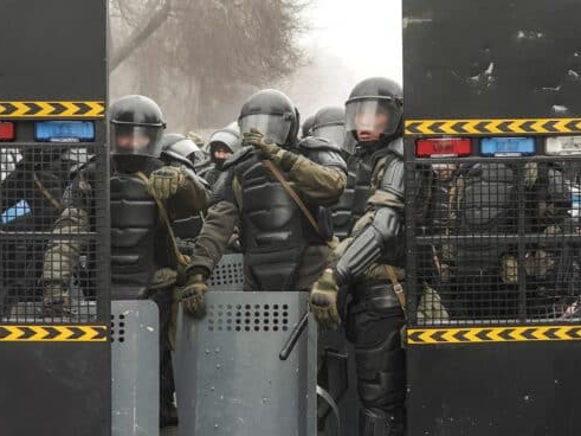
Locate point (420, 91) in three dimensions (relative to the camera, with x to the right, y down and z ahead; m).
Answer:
(0.58, -0.57, 11.03)

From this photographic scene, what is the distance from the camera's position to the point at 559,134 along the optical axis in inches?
437

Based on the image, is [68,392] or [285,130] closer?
[68,392]

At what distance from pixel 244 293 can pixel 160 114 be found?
2.79 m

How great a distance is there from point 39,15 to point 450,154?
6.44ft

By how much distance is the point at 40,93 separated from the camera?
10.7m

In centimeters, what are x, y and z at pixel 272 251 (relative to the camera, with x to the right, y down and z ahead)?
(-11, 22, 1571)

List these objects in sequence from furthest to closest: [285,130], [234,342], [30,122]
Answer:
[285,130]
[234,342]
[30,122]

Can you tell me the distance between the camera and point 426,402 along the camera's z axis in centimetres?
1124

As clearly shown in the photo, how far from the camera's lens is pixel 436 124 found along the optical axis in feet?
36.2

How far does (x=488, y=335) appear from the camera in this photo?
11.2m

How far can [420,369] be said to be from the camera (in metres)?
11.2

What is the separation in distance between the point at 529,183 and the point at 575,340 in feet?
2.49

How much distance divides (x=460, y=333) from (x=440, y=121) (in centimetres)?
98

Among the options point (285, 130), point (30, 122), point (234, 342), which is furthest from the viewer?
point (285, 130)

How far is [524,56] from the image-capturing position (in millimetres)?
11091

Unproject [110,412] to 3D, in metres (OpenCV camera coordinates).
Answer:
(-0.79, 0.86, 10.83)

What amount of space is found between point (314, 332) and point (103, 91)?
103 inches

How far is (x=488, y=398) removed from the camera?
36.9 ft

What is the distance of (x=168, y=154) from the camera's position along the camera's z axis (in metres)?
18.6

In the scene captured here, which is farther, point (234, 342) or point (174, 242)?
point (174, 242)

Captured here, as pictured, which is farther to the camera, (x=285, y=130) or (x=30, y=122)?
(x=285, y=130)

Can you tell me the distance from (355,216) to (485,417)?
3.64m
